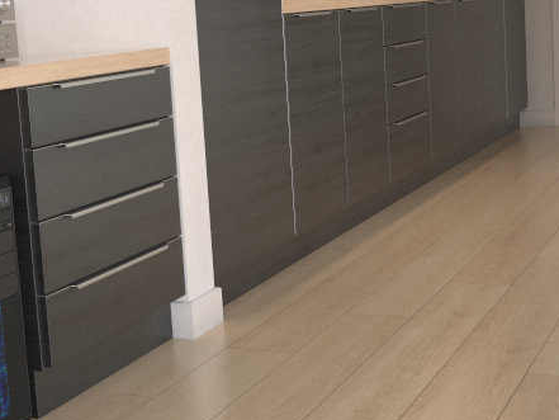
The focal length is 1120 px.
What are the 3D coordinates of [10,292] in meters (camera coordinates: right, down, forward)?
(-0.54, 0.17, 2.25)

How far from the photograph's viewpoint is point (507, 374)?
2.53 meters

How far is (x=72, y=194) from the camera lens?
7.86ft

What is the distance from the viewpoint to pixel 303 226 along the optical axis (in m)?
3.64

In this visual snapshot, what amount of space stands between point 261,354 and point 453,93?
290 cm

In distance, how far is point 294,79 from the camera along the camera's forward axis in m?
3.55

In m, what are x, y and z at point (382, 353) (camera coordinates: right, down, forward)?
(0.24, 0.34, 2.72)

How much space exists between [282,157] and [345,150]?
23.0 inches

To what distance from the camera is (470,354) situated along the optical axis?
8.79ft

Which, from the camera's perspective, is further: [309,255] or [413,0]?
[413,0]

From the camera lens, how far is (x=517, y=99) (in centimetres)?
675

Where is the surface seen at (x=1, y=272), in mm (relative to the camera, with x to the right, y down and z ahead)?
(-556, 126, 2219)

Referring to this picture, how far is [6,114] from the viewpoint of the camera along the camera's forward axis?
2.25 m

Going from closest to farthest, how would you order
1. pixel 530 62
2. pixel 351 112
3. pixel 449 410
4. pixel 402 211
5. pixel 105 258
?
pixel 449 410 → pixel 105 258 → pixel 351 112 → pixel 402 211 → pixel 530 62

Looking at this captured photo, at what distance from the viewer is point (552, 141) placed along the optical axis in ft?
20.6

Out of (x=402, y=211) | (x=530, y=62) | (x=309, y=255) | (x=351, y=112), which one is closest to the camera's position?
(x=309, y=255)

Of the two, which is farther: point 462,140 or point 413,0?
point 462,140

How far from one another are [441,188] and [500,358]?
238 centimetres

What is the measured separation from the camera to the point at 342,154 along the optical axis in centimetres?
397

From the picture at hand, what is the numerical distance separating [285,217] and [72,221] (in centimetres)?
120

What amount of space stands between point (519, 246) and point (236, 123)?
3.76 feet

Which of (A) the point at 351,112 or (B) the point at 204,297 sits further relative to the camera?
(A) the point at 351,112

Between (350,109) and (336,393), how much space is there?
1.76 m
